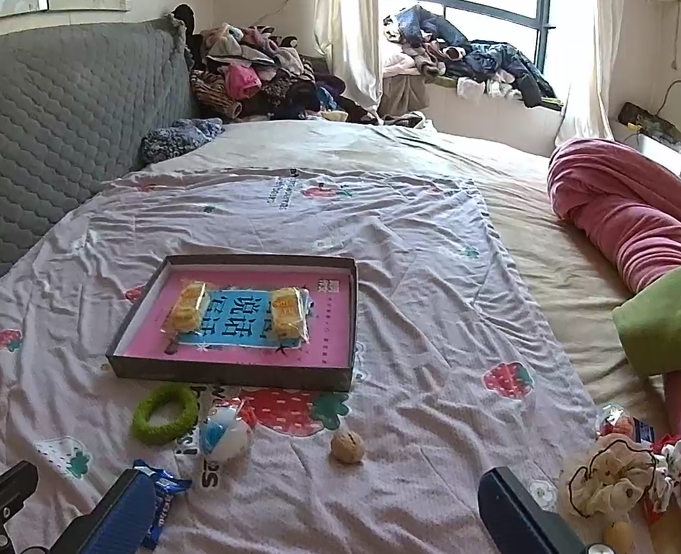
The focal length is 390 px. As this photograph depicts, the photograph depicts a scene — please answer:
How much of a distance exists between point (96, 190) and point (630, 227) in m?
1.36

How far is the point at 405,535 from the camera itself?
264 mm

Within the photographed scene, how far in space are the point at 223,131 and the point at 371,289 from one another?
127.7 centimetres

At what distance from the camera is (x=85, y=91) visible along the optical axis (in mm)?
928

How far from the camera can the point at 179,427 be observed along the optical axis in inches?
13.63

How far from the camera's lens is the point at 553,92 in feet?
8.32

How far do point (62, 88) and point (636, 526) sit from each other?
1476mm

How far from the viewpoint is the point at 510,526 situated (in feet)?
0.27

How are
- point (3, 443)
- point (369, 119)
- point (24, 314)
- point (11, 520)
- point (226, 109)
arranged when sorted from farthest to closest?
1. point (369, 119)
2. point (226, 109)
3. point (24, 314)
4. point (3, 443)
5. point (11, 520)

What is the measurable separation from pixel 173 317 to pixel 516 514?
473 millimetres

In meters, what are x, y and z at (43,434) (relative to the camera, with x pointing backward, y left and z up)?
(-0.321, 0.336, -0.159)

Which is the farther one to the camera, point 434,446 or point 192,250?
point 192,250

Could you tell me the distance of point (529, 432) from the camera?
0.37 m

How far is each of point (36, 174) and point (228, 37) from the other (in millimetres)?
1428

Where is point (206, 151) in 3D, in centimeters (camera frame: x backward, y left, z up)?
(-126.9, 45.2, 45.6)

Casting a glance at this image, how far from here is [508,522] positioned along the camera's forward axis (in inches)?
3.24

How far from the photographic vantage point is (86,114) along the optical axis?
0.94m

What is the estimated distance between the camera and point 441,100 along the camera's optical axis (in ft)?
8.37

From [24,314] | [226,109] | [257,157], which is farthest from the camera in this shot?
[226,109]

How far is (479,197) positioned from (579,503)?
77.1 cm

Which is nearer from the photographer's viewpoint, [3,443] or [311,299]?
[3,443]

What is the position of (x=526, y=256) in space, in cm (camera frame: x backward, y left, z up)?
(-70.6, -36.1, 5.3)
